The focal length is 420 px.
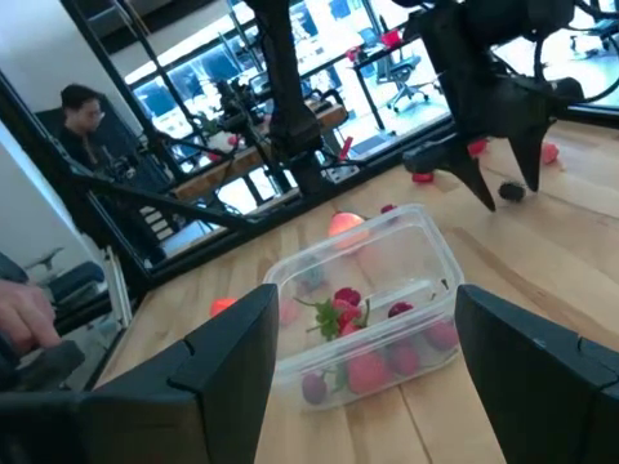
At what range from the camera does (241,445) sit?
0.251ft

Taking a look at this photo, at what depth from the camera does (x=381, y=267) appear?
16.47 inches

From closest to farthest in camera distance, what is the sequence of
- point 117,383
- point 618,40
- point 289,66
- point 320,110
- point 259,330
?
point 117,383 → point 259,330 → point 289,66 → point 320,110 → point 618,40

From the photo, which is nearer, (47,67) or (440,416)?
(440,416)

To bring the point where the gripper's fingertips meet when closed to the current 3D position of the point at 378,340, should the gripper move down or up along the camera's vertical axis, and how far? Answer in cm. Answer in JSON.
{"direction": "down", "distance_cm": 5.1}

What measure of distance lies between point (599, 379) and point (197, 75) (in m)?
4.693

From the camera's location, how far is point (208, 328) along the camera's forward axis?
0.080 metres

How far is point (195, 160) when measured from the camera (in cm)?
219.5

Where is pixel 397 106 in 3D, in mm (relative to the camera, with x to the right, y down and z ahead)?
(859, -1218, 4023)

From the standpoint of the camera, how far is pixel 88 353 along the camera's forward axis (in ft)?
2.158

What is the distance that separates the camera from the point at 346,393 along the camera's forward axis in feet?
1.001

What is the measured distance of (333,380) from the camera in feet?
0.957

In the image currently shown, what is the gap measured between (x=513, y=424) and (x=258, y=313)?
0.179ft

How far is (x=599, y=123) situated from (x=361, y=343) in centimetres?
46.4

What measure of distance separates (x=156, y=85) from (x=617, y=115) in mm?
4472

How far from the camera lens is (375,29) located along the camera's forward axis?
4.148m

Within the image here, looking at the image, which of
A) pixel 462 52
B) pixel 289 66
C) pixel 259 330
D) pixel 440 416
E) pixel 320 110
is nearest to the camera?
pixel 259 330

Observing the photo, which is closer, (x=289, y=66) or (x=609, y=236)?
(x=609, y=236)

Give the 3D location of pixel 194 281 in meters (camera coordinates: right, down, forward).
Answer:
(-0.194, 0.084, 0.729)

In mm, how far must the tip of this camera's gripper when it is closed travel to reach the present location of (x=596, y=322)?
238

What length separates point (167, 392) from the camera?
5.7 cm

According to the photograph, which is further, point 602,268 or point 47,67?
point 47,67

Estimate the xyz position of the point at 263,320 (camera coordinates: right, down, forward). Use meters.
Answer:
(-0.009, 0.018, 0.087)

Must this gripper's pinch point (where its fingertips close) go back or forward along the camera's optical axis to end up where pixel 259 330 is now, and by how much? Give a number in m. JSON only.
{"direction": "back", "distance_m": 0.023}

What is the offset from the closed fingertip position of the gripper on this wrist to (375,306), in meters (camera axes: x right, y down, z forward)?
(0.046, 0.053, 0.292)

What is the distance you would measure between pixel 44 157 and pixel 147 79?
4.070 meters

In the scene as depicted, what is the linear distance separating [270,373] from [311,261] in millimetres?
322
